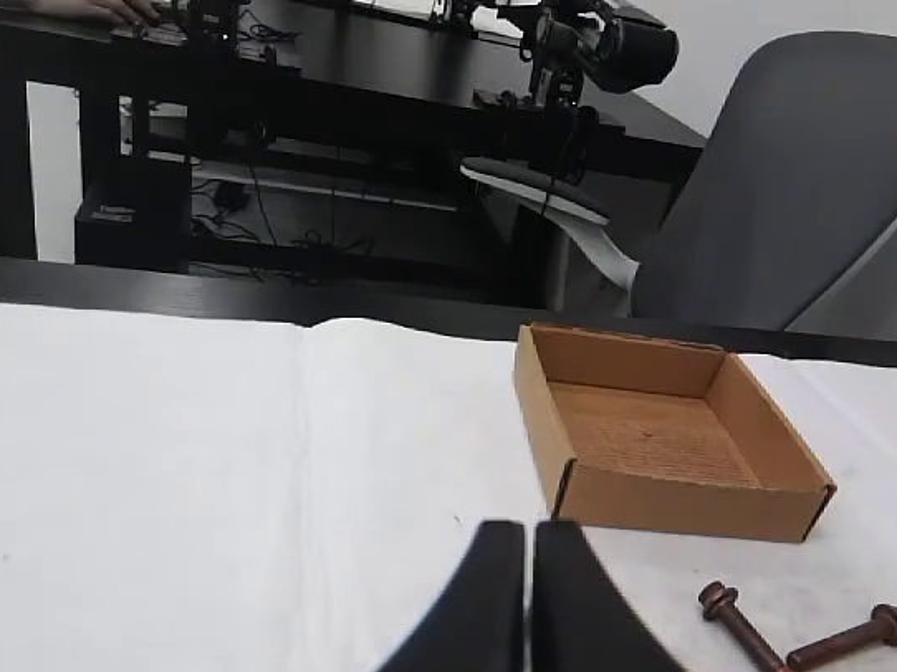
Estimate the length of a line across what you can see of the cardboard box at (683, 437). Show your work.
Actual size ~ 16.3 cm
Opposite edges: (526, 420), (812, 452)
Size in the image = sqrt((812 - 526)**2 + (452 - 420)**2) = 288 px
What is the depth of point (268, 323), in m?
0.53
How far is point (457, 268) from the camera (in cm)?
224.7
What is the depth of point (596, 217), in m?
1.30
